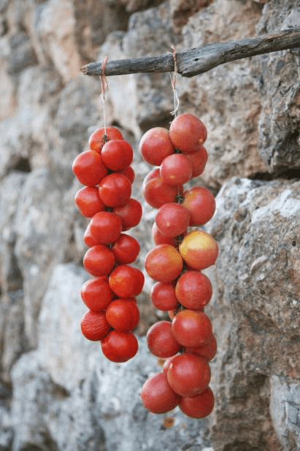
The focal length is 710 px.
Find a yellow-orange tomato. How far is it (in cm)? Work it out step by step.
Location: (198, 249)
Edge pixels: (185, 236), (214, 263)
Apparent span = √((214 − 185)² + (263 − 236)²) = 40 px
Actual span ≈ 4.3 cm
Depth = focal length × actual span / apparent span = 710 × 4.3 / 40 = 76.3 cm
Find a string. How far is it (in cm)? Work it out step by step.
Location: (103, 90)
Edge pixels: (104, 136), (105, 56)
Apparent span = √((105 − 104)² + (136 − 56)²) = 80 px
Actual span ≈ 8.9 cm
Depth = focal length × actual span / apparent span = 710 × 8.9 / 80 = 79.0 cm
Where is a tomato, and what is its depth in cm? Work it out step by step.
Location: (188, 374)
Edge pixels: (168, 379), (209, 369)
Apparent span = √((209 − 168)² + (379 − 369)²) = 42 px
Actual span ≈ 4.5 cm
Depth = focal length × actual span / apparent span = 710 × 4.5 / 42 = 76.1 cm
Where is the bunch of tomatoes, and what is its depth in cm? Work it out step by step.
Location: (179, 268)
Edge pixels: (177, 117), (188, 415)
Apparent span = √((188 − 177)² + (415 − 117)²) = 298 px
Actual span ≈ 32.2 cm
Depth = focal length × actual span / apparent span = 710 × 32.2 / 298 = 76.7 cm
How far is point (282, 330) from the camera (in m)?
0.845
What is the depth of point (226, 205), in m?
0.970
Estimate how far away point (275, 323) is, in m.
0.855
